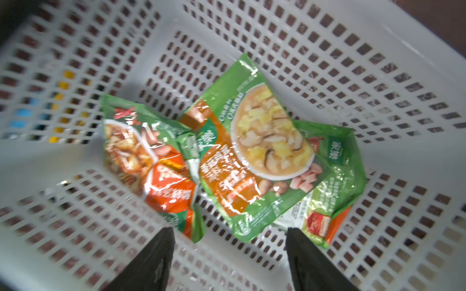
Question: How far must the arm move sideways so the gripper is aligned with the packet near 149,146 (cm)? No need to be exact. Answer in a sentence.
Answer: With respect to the gripper tips, the lateral displacement of the packet near 149,146 is 9 cm left.

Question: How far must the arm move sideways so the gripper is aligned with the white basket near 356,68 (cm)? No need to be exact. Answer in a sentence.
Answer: With respect to the gripper tips, the lateral displacement of the white basket near 356,68 is 9 cm right.

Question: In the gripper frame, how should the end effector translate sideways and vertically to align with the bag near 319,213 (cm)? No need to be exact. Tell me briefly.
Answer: Shift 10 cm right and 7 cm down.

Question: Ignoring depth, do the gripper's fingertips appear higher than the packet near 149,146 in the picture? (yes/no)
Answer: No.

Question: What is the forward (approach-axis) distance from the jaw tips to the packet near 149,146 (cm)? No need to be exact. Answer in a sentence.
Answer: Depth-wise, along the approach, the packet near 149,146 lies in front of the fingers by 10 cm.

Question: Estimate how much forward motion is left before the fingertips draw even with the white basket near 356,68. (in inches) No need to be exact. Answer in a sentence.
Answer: The approach-axis offset between the TCP and the white basket near 356,68 is 3 in.

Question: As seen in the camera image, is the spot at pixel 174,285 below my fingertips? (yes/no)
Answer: Yes.

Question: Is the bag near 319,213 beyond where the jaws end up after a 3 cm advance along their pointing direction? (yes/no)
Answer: Yes.

